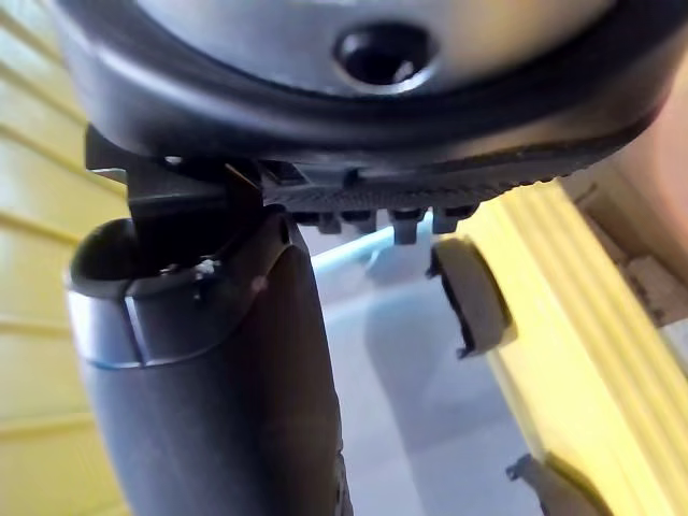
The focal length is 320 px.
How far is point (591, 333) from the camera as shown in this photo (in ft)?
0.599

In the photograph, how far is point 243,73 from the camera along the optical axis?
4.6 cm

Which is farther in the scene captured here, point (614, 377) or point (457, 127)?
point (614, 377)

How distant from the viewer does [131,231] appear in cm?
6.1

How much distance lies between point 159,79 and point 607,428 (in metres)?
0.268

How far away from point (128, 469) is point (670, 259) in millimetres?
580

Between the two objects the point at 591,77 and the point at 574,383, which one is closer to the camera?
the point at 591,77

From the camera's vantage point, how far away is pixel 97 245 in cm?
5.5

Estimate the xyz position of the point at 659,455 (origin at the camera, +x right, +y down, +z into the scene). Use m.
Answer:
(0.161, 0.100, 0.166)

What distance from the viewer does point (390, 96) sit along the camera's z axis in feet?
0.161

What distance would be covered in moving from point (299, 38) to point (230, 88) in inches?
0.48

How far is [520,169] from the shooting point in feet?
0.210

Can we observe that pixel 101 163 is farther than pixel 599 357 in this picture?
No

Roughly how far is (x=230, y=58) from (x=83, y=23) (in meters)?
0.019

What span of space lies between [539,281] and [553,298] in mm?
13

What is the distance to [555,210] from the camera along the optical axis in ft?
0.650

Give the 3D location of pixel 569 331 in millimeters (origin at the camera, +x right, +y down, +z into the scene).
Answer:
(127, 40, 190)

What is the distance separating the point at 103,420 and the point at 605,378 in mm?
222

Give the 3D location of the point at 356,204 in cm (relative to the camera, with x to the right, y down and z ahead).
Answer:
(0.1, -1.5, 8.0)

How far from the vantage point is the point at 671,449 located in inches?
6.51

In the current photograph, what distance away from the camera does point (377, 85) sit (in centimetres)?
4.8
